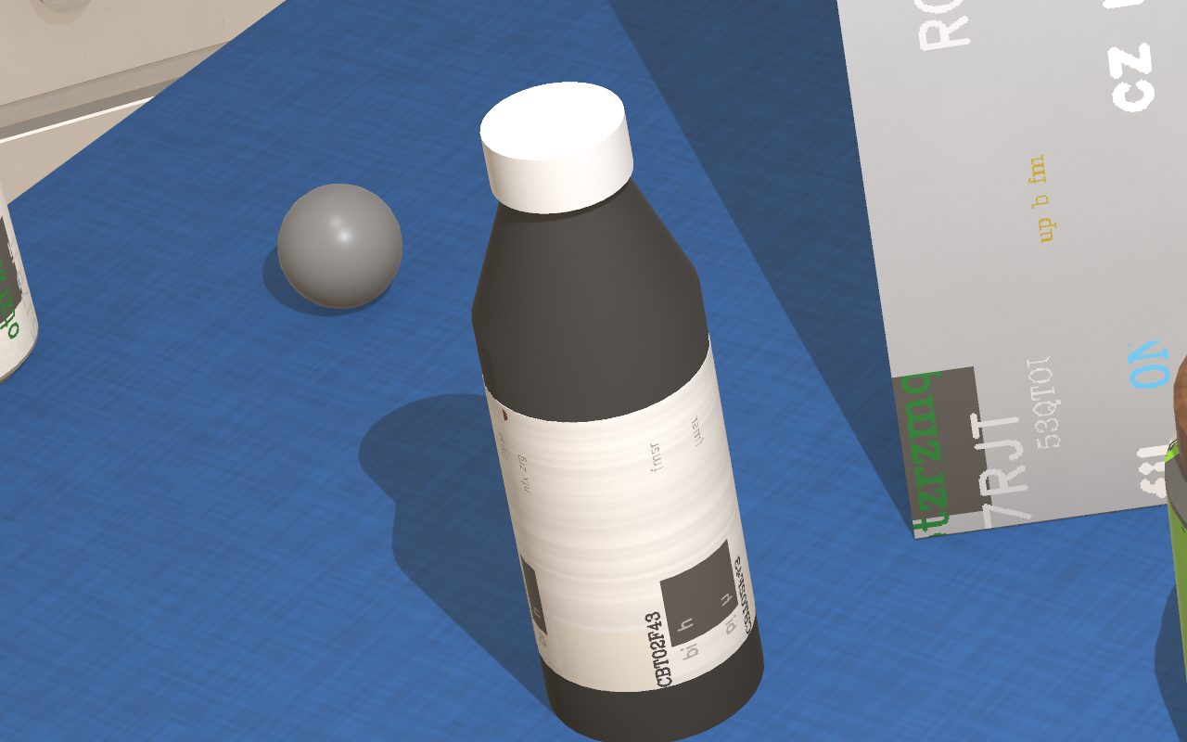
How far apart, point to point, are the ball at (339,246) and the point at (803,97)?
0.143 metres

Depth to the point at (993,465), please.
1.086 metres

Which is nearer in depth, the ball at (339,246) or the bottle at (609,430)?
The bottle

